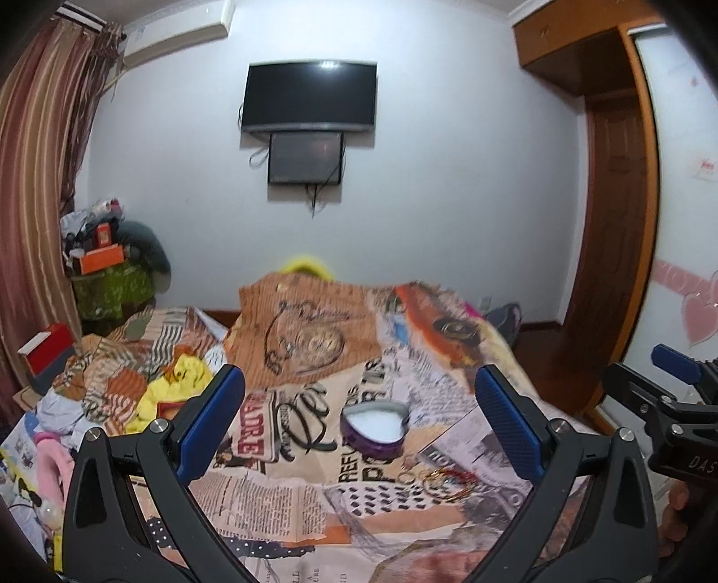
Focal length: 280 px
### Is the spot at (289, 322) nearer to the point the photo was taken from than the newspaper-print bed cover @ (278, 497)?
Nope.

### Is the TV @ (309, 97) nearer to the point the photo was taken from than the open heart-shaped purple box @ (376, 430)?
Nope.

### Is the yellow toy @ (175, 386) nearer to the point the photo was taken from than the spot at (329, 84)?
Yep.

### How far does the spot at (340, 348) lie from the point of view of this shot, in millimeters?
693 mm.

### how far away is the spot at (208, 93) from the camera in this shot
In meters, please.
1.156 m.

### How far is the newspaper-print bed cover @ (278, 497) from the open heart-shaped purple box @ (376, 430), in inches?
6.3 in.

